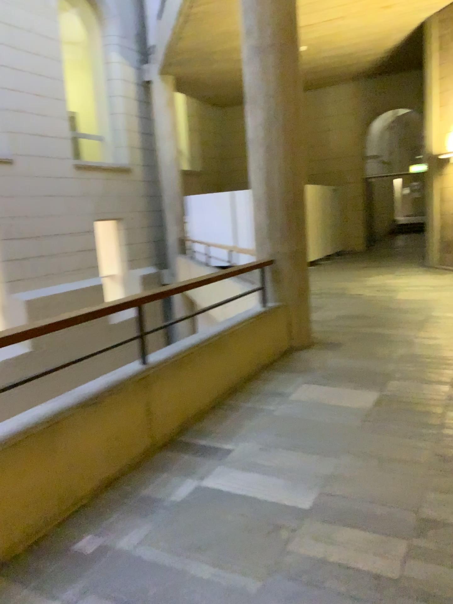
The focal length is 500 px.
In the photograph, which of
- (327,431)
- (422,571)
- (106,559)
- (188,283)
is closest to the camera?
(422,571)

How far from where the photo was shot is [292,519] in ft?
7.43

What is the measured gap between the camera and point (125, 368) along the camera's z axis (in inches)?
118

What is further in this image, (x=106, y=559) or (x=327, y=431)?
(x=327, y=431)

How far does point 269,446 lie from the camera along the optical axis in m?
2.98

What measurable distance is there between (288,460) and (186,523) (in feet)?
2.43

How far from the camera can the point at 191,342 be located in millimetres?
3643

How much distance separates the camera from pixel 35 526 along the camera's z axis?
226 cm

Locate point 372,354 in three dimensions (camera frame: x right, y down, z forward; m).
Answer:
(1.35, 0.54, 4.60)

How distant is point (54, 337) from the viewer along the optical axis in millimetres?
2541

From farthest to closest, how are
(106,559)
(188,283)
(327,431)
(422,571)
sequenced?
(188,283) > (327,431) > (106,559) > (422,571)

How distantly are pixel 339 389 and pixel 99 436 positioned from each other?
1927mm

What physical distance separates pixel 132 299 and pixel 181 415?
36.4 inches

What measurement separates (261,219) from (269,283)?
61cm

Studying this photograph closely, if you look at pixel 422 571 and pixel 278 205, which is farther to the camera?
pixel 278 205

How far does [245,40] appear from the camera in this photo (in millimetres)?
4602

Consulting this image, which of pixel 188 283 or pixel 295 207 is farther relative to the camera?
pixel 295 207

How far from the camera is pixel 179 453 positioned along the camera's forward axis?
296 cm

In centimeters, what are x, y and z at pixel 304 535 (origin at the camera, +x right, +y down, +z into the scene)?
(34, 102, 214)

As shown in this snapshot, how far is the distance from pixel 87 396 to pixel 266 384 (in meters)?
1.79

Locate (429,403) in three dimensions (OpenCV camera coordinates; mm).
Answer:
(1390, 737, 3430)

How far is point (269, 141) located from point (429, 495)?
334 cm

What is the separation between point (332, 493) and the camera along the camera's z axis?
2.44 meters
